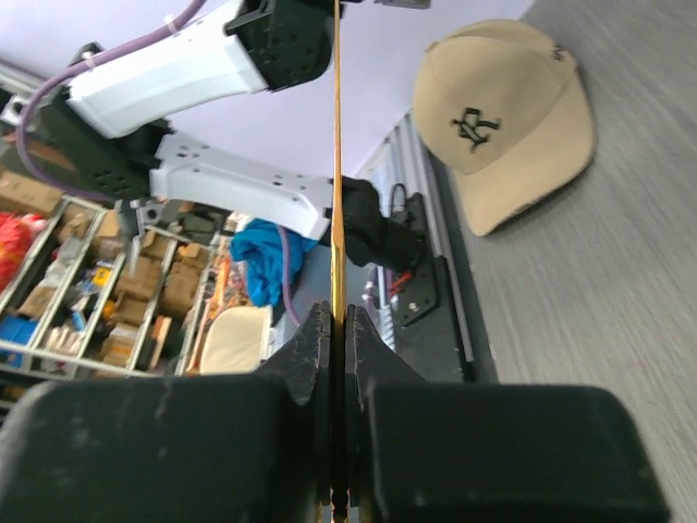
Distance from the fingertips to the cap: 368 mm.
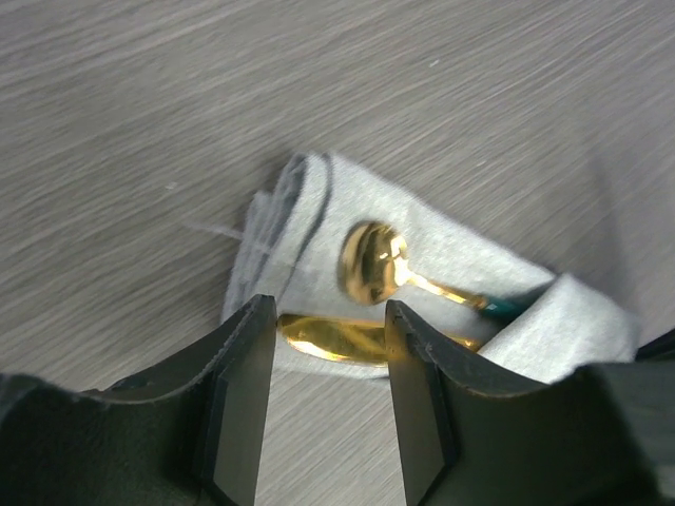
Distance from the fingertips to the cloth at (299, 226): 47 mm.
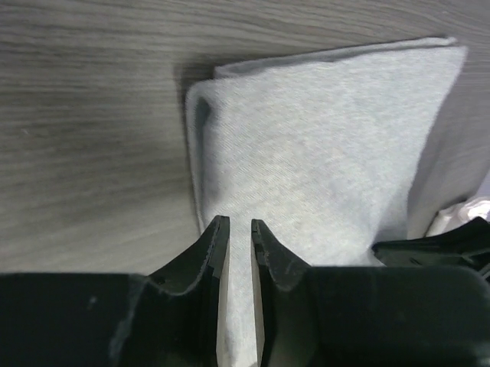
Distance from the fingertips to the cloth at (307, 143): 84 mm.
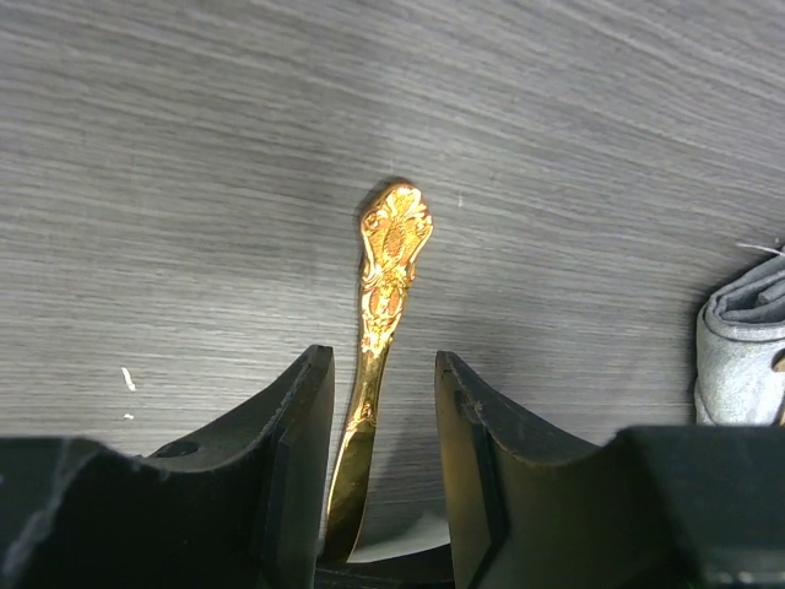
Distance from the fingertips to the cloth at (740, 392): 215 mm.
